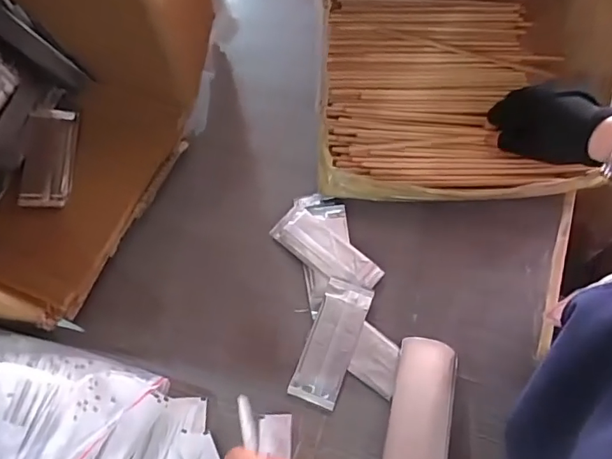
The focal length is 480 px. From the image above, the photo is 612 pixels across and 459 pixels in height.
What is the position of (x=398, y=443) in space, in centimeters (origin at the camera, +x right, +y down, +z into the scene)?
(15.9, 36.6, 80.0)

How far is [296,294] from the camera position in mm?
501

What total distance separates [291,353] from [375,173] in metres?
0.21

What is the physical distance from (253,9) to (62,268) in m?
0.45

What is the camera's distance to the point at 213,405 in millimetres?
466

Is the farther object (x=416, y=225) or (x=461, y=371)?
(x=416, y=225)

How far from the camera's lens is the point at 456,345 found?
469 mm

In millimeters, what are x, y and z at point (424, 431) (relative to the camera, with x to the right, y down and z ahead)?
(205, 348, 805)

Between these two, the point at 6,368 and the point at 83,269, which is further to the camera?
the point at 83,269

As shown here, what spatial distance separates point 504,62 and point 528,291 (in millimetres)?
283

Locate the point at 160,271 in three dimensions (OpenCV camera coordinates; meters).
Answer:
(-0.159, 0.047, 0.534)

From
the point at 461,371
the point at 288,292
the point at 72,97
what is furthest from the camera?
the point at 72,97

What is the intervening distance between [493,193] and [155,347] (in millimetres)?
382

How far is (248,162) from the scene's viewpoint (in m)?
0.58

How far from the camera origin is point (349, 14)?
634 millimetres

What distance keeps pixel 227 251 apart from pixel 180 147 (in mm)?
140

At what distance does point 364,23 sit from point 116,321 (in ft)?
1.53

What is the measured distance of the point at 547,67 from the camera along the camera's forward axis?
569 millimetres

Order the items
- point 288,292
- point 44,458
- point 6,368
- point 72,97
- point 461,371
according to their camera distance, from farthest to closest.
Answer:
point 72,97 → point 288,292 → point 461,371 → point 6,368 → point 44,458

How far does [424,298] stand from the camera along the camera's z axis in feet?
1.61

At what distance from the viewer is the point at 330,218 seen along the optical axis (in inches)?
20.77

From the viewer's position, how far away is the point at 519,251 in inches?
19.74

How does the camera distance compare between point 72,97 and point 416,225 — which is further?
point 72,97
